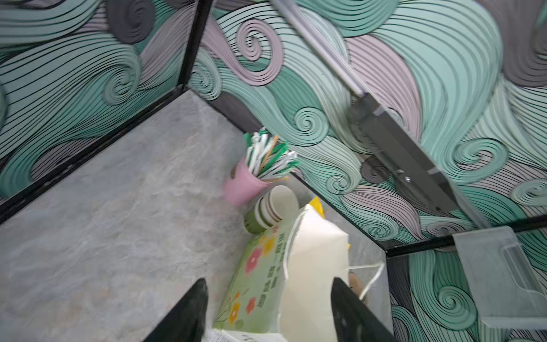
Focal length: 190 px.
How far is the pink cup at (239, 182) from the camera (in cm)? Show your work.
True size ≈ 8.6 cm
Opposite edges: (231, 174), (254, 196)
Size in pixels = √((254 - 231)² + (196 - 174)²) = 32 px
Distance from the camera = focal length × true size / size in pixels = 190 × 8.6 / 32 = 51.1 cm
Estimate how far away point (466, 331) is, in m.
0.642
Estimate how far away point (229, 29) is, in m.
0.573
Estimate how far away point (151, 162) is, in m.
0.506
